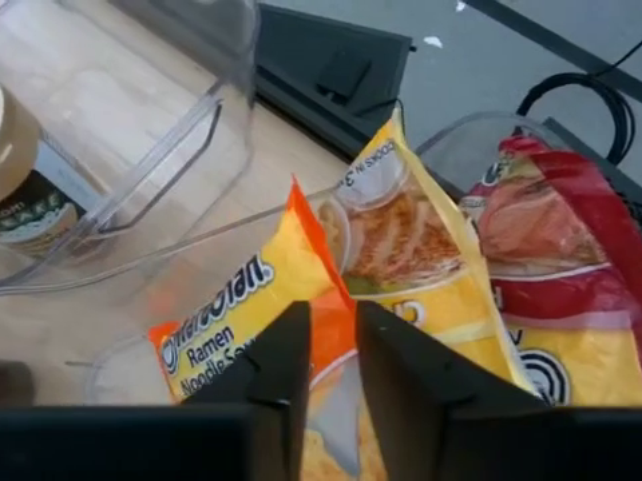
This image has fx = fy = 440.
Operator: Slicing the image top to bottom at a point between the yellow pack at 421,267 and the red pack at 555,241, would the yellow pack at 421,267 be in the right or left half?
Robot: left
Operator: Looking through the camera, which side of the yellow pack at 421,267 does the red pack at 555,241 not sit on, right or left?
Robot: left
